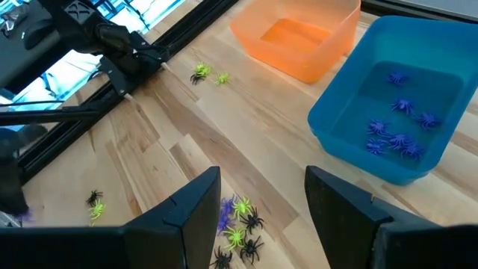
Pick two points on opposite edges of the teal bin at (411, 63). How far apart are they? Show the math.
True span ≈ 19.4 cm
Edges: (359, 166), (433, 20)
Apparent span = √((433 - 359)² + (166 - 20)²) = 164 px
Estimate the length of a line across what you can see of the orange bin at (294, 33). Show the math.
True span ≈ 18.9 cm
Edges: (239, 41), (352, 41)
Apparent span = 352 - 239 = 113 px
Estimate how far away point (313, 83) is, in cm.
38.1
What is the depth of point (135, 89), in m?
0.549
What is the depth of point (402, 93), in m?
0.318
